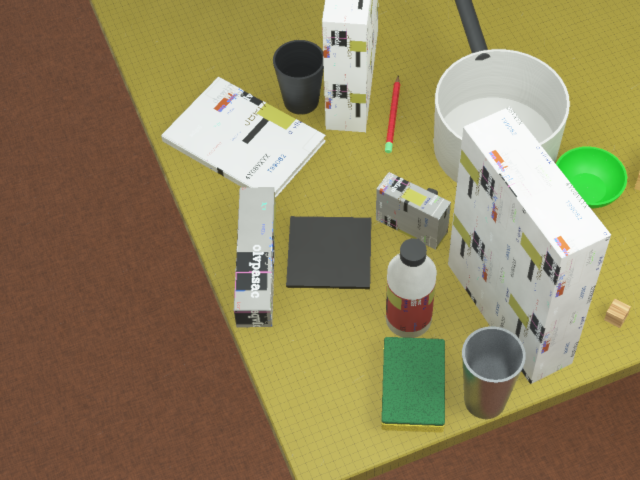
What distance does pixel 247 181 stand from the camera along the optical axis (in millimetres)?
1648

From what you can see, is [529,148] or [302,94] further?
[302,94]

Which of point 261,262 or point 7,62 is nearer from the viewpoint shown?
point 261,262

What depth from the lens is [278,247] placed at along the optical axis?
5.266 feet

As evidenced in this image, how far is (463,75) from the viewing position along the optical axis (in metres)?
1.673

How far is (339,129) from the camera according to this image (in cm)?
170.5

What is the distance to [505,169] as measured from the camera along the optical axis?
1.320 m

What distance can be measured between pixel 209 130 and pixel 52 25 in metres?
1.240

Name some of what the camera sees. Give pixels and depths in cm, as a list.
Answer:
- cube (617, 313): 151.5 cm

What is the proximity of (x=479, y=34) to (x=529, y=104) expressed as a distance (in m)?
0.124

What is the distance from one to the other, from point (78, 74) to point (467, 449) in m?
1.179

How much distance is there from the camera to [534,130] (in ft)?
5.557

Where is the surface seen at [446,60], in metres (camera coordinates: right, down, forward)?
(0.178, -0.252, 1.771)

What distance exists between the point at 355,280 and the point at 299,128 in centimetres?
24.7

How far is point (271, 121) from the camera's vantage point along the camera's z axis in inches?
67.01

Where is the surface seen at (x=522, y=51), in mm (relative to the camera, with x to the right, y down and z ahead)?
(285, -265, 1777)

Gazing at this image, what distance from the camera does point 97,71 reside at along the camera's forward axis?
8.947 feet

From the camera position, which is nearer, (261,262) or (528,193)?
(528,193)
